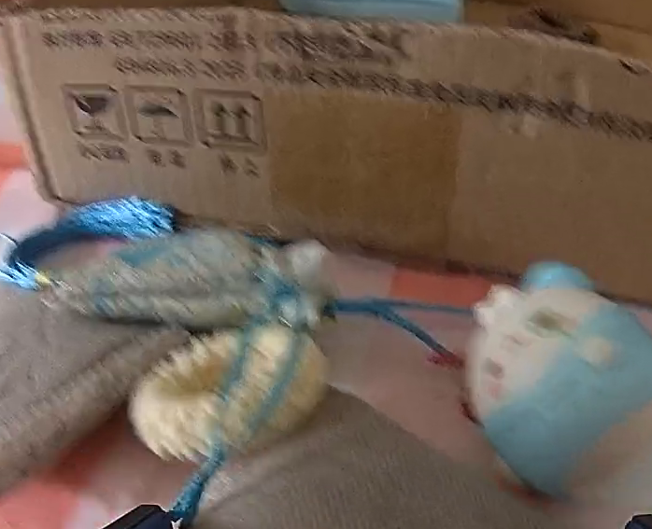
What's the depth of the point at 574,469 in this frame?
It's 13.9 cm away.
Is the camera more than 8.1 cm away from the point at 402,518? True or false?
True.
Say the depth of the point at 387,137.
Close to 18.9 cm.
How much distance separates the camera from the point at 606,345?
That's 13.7 cm.
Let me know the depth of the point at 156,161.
Depth: 22.0 cm.
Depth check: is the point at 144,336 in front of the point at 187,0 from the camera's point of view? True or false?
True.
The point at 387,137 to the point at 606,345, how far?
About 8.5 cm apart.
